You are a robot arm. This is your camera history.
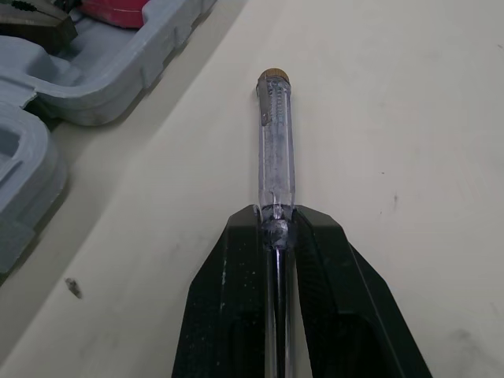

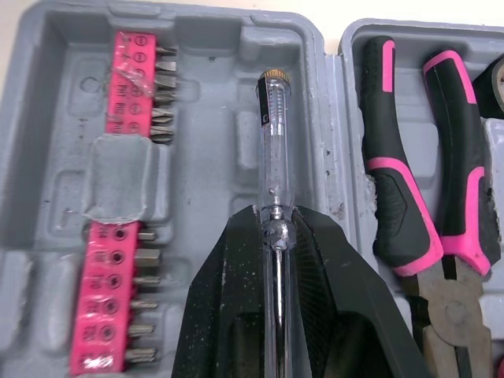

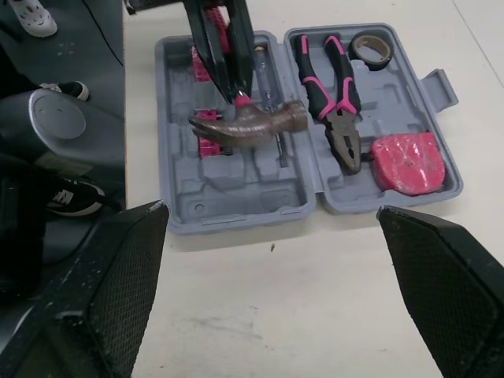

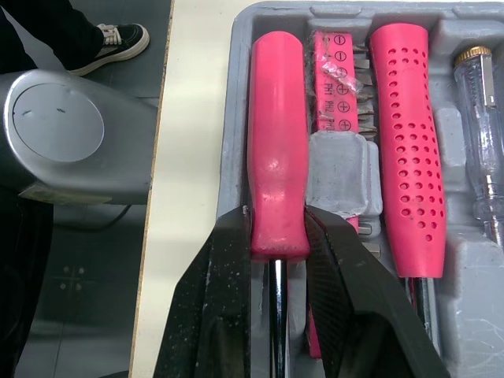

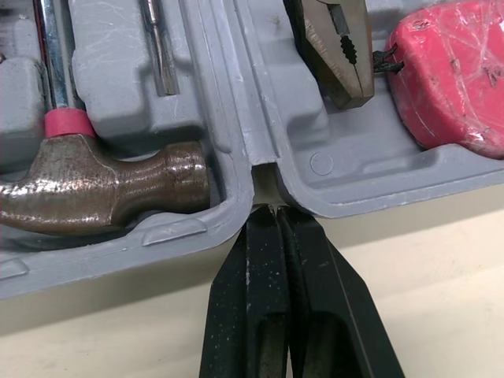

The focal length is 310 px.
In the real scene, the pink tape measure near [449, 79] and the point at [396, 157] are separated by 29 millimetres, point to point.
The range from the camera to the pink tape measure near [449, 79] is 97 millimetres.
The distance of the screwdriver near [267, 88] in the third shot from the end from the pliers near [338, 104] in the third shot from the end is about 66 millimetres.
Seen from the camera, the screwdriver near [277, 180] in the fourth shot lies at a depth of 94 millimetres.
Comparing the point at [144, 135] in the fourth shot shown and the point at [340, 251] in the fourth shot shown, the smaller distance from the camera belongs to the point at [340, 251] in the fourth shot shown.
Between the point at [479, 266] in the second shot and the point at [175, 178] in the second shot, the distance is 114 millimetres.
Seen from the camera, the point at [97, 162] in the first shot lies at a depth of 111 millimetres.
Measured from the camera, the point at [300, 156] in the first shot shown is 120 millimetres away.
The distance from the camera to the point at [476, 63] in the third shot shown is 335 millimetres.
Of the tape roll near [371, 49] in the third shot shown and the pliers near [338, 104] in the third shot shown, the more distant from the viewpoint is the tape roll.
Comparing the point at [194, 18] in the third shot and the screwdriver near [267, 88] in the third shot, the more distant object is the screwdriver near [267, 88] in the third shot.
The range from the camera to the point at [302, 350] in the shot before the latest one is 101 millimetres.
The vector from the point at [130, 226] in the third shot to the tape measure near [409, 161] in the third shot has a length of 245 millimetres.
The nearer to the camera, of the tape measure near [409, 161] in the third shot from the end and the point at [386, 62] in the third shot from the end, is the tape measure near [409, 161] in the third shot from the end.
